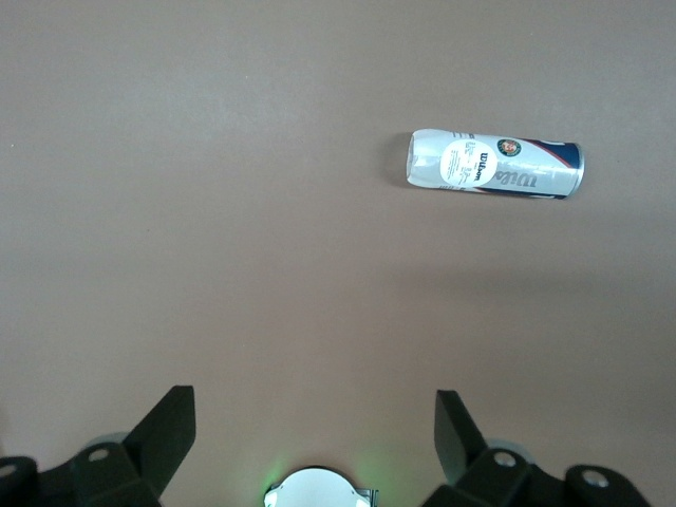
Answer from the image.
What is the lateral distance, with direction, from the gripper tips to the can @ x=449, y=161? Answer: To line the gripper up with the can @ x=449, y=161, it needs to move 144 millimetres to the right.
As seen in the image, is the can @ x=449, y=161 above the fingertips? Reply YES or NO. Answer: YES.
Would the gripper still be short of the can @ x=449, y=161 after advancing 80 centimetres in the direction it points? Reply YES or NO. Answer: NO.
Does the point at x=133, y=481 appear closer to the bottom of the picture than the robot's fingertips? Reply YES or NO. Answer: YES.
